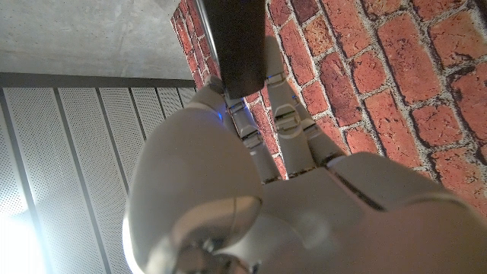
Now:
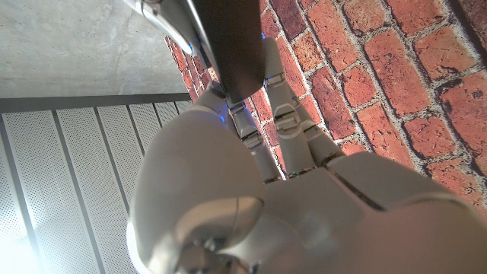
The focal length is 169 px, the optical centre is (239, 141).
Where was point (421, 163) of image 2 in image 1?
[426, 151]
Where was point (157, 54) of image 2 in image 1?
[161, 36]
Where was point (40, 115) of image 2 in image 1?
[42, 92]
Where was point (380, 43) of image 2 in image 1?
[394, 28]
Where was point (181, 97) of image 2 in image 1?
[183, 84]
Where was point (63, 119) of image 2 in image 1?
[65, 97]
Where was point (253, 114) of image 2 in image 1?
[259, 100]
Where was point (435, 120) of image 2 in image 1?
[444, 108]
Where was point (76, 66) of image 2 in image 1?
[79, 43]
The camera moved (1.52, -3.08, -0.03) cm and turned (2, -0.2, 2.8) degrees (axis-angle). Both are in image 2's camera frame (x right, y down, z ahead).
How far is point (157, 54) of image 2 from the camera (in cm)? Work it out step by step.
In image 1: (161, 36)
Lens distortion: small, but non-square pixels can throw off triangulation
Estimated depth ≈ 109.7 cm
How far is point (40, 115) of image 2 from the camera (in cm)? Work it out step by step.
In image 1: (42, 92)
Lens distortion: small
Corrected for the turn = (42, 92) rotated by (-2, 0.2, -2.8) degrees = (43, 108)
Disparity in y = 108 - 115 = -7 px, too small to triangulate
Estimated depth ≈ 99.4 cm
